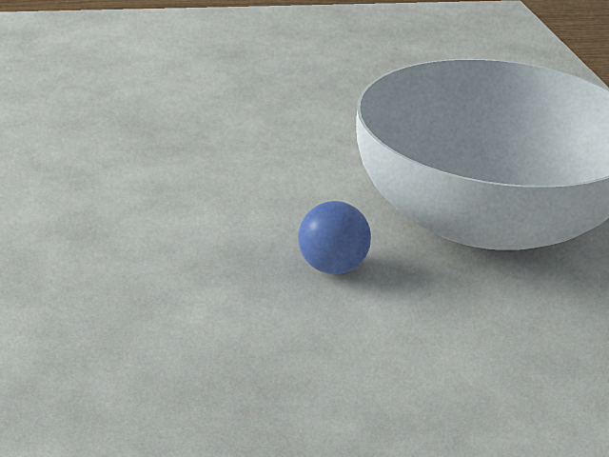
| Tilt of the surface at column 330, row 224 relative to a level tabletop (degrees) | 38° |
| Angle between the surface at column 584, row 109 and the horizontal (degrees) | 81° |
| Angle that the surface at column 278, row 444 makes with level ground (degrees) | 0° |
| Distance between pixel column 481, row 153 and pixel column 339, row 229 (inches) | 6.4 inches |
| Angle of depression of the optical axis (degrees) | 32° |
